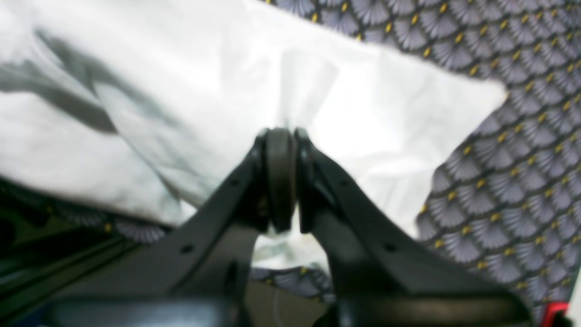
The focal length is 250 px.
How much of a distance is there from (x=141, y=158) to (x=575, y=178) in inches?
13.44

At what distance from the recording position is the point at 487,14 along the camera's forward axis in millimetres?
208

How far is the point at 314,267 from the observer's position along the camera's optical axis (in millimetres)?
183

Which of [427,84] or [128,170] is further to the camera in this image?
[427,84]

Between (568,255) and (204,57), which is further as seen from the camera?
(568,255)

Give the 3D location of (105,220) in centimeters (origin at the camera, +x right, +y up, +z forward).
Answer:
(-12.4, -3.8, 16.5)

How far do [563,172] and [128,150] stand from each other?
0.34m

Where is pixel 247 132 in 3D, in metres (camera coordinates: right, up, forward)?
(-0.028, 0.020, 0.161)

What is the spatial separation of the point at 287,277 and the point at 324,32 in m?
0.18

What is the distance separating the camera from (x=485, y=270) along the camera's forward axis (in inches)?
7.78

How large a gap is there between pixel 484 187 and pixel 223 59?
0.726ft

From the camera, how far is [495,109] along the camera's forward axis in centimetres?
20.3

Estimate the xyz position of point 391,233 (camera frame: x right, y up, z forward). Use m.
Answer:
(0.025, -0.018, 0.063)

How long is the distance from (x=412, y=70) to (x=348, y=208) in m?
0.16

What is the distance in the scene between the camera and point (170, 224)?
159 millimetres

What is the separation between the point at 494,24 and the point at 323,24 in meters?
0.15

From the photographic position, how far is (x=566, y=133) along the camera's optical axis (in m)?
0.21

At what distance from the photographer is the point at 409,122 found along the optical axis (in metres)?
0.19

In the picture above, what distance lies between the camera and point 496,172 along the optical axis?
20.0 centimetres

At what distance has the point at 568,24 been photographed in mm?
217

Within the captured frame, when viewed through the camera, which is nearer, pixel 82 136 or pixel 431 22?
pixel 82 136
